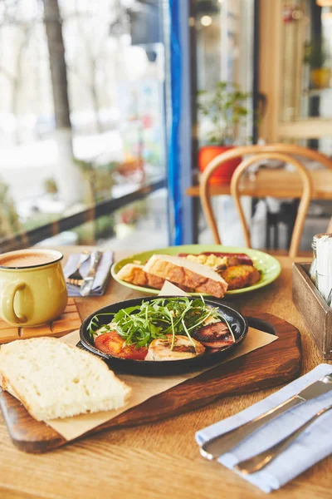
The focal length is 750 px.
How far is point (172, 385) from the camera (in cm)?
81.4
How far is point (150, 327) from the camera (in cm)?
87.1
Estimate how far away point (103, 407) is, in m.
0.773
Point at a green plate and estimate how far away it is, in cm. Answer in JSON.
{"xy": [254, 254], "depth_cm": 125.1}
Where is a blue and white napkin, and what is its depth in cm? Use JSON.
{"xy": [85, 270], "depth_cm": 121.1}
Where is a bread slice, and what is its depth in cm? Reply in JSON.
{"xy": [187, 274], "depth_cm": 104.9}
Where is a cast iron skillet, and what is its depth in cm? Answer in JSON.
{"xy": [164, 364], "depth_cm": 80.8}
